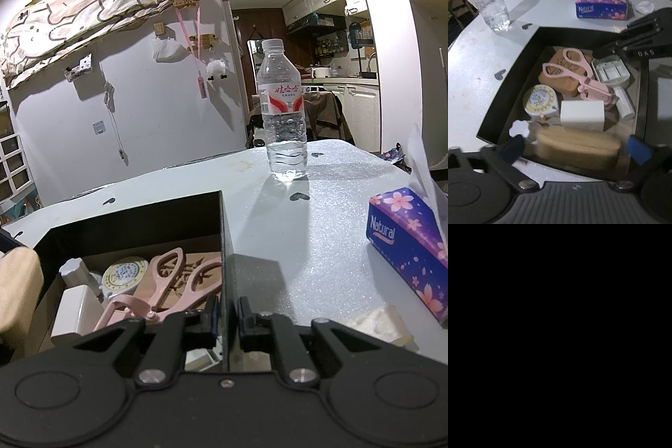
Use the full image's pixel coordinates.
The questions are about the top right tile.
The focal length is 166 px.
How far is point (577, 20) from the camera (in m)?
0.36
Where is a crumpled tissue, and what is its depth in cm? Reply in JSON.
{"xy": [645, 7], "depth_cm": 34.0}
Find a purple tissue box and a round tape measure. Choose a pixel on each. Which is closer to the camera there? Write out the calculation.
Purple tissue box: pixel (601, 5), depth ≈ 31.9 cm
Round tape measure: pixel (541, 100), depth ≈ 23.1 cm
Comparison: 23.1 < 31.9
Answer: round tape measure
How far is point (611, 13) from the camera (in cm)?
33.2
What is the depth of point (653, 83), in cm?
24.9
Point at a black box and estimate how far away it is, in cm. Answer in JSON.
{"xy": [532, 40], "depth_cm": 23.6}
